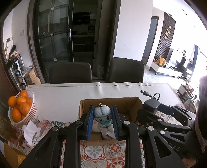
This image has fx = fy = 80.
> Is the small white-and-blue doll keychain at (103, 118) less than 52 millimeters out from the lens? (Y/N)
N
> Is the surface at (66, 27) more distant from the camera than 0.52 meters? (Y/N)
Y
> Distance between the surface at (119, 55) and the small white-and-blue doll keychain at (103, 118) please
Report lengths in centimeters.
About 139.4 centimeters
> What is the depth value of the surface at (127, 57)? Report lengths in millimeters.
About 1357 millimeters
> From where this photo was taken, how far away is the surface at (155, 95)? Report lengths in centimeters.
About 54.0 centimeters
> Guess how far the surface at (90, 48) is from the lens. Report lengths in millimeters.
About 2896 millimeters
